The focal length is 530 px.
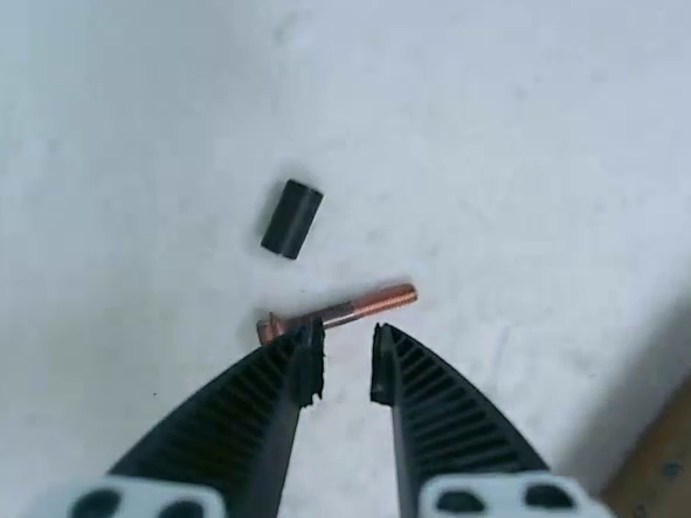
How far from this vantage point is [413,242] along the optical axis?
24.9 cm

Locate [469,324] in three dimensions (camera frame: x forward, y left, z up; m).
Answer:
(0.251, -0.059, -0.031)

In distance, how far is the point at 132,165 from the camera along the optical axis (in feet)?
0.815

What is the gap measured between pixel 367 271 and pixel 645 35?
173mm

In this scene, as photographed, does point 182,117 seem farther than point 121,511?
Yes

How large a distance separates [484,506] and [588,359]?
0.670 ft

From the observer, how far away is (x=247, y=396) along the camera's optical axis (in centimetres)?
10.4

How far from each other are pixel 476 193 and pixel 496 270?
3.8 cm

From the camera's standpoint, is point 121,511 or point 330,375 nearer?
point 121,511

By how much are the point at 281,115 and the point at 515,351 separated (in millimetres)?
158

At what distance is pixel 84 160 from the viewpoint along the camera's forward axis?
0.248 metres

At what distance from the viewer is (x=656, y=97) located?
0.809ft

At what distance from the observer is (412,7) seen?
24.6cm

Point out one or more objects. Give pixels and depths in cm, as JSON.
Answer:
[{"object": "table", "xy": [533, 111], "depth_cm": 24.7}, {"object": "sleeve", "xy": [290, 219], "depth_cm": 23.5}]

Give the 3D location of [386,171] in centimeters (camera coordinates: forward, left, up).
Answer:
(24.8, -1.9, 4.1)

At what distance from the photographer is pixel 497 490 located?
0.246ft

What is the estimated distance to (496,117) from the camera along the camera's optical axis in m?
0.247
